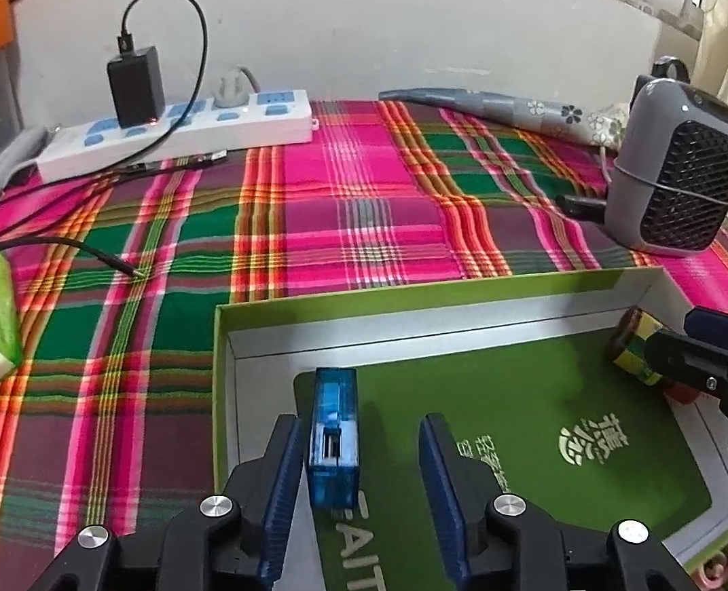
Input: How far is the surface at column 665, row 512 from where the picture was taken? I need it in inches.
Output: 5.3
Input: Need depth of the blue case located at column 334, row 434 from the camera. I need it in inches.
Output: 4.9
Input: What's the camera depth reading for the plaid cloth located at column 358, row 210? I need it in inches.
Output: 10.0
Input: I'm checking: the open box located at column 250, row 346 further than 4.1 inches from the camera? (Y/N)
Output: Y
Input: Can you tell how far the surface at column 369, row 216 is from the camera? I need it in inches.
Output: 10.0
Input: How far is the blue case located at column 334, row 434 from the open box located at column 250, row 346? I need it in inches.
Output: 2.6
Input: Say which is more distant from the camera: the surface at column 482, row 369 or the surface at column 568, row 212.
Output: surface at column 568, row 212
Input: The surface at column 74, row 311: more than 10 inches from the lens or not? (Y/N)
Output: N
